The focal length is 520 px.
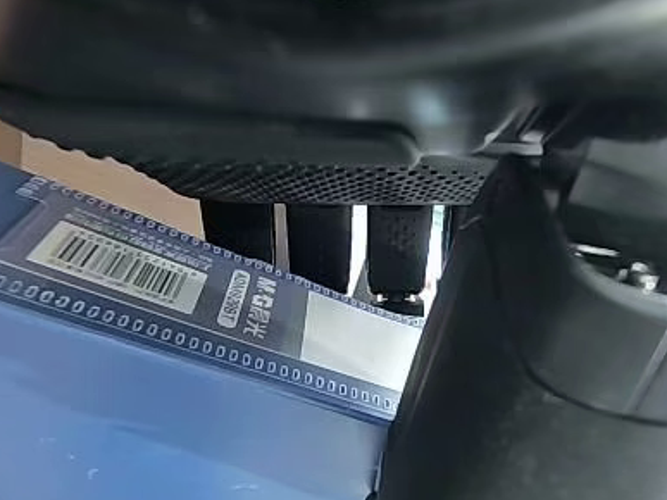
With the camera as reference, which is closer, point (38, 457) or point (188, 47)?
point (188, 47)

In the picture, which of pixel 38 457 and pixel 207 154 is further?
pixel 38 457

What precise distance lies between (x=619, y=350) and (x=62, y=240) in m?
0.11

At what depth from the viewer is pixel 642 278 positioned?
59mm

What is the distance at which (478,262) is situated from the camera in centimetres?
6.3

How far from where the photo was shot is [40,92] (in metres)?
0.06

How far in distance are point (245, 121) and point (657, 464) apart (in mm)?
64

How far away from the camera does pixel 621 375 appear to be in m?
0.06

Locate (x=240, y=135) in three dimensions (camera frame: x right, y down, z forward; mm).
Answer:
(-11, -13, 63)

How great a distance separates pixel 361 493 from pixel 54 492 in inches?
2.74

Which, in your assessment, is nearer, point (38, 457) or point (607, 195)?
point (607, 195)

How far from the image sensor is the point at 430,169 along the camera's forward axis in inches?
3.36

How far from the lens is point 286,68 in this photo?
2.18 inches

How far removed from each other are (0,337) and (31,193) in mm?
33

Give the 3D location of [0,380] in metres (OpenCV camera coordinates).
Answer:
(-0.066, 0.026, 0.107)

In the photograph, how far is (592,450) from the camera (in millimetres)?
61

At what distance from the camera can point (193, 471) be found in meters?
0.11

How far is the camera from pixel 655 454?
0.06 meters

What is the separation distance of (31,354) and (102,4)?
7.5cm

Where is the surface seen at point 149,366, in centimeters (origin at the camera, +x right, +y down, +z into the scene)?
(-3.5, 2.2, 10.1)
